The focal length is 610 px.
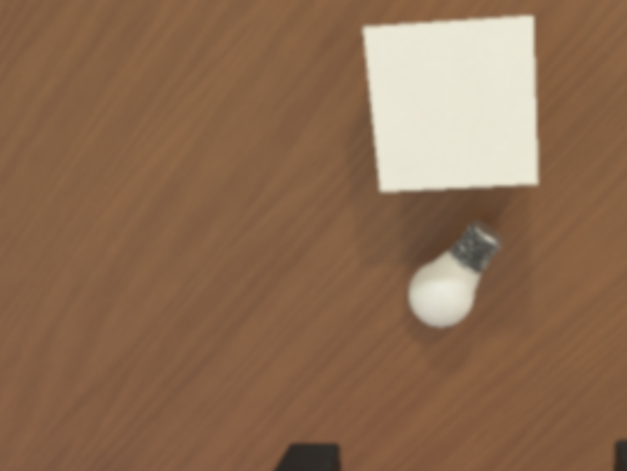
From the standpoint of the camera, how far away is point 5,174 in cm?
25.9

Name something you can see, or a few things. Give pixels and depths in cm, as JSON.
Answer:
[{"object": "block", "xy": [452, 104], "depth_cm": 16.0}, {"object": "bulb", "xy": [455, 277], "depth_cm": 20.1}]

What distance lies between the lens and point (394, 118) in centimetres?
16.5

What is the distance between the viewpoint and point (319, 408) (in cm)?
25.5

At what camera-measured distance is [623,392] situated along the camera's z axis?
216 mm
